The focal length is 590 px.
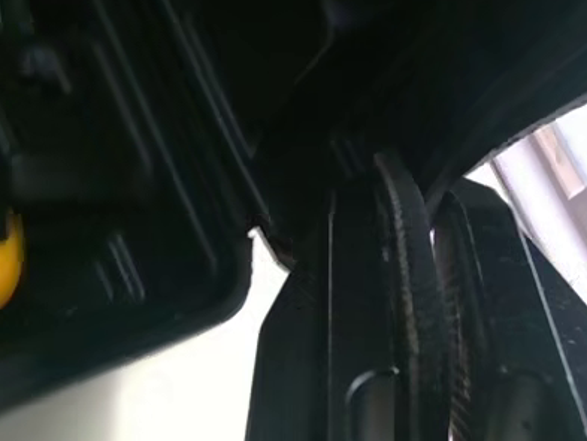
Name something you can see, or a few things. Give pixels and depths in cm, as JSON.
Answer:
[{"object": "black tool case", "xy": [156, 56], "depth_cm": 12.0}]

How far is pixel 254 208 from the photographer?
4.70 inches

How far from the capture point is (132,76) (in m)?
0.121

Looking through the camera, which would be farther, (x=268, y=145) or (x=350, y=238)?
(x=268, y=145)

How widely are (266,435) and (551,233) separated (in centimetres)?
45.1

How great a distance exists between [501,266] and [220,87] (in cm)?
7.3

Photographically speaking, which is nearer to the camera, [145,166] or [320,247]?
[320,247]

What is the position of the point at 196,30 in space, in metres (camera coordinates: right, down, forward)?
(-0.019, -0.038, 0.119)

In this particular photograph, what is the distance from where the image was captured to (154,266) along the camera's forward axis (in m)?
0.125

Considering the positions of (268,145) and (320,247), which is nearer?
(320,247)

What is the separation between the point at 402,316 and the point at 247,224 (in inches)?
2.45

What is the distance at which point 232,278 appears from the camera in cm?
12.2

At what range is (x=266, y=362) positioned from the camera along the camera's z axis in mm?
63

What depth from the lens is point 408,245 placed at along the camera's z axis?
0.067 m

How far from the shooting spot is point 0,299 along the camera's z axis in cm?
10.5

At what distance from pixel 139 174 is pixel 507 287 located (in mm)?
83

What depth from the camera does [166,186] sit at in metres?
0.123

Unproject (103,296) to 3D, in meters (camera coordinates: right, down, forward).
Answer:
(-0.038, 0.015, 0.124)
